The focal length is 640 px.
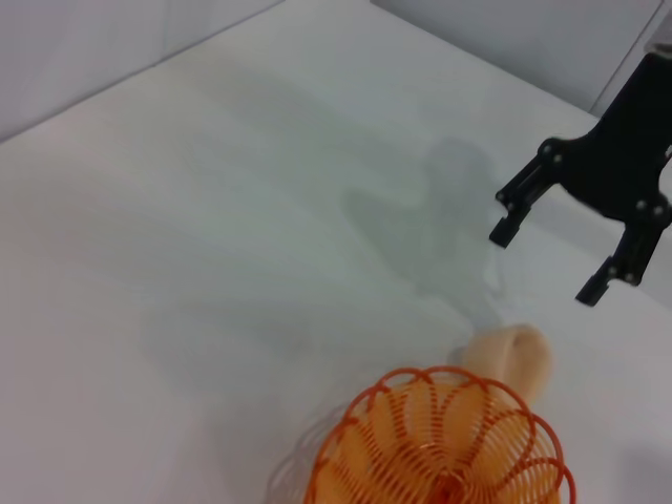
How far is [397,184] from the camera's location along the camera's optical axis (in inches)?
22.84

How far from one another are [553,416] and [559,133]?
15.99 inches

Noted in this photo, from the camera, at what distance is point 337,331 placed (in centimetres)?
43.7

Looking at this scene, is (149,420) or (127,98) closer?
(149,420)

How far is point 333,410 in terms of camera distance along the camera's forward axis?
1.287 feet

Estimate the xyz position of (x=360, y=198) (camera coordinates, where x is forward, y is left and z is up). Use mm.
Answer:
(549, -27, 48)

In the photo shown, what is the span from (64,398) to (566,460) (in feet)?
1.02

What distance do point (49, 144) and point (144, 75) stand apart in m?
0.13

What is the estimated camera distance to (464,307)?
49.3cm

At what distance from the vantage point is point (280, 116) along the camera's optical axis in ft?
1.97

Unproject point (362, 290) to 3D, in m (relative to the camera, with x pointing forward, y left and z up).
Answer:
(0.472, -0.025, -0.026)

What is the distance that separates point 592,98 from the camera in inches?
32.09

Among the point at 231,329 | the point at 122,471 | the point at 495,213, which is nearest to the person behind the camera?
the point at 122,471

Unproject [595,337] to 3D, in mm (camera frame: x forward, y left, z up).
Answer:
(516, -213, -66)

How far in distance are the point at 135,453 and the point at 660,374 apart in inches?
15.80

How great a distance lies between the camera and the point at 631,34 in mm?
758

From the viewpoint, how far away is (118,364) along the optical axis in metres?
0.37

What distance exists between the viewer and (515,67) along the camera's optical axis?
833 millimetres

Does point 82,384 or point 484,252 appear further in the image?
point 484,252

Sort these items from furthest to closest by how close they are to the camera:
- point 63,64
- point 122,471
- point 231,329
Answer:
point 63,64 > point 231,329 > point 122,471

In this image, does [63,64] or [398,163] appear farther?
[398,163]

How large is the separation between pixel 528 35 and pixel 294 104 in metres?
0.36

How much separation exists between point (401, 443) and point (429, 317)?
13.1 cm
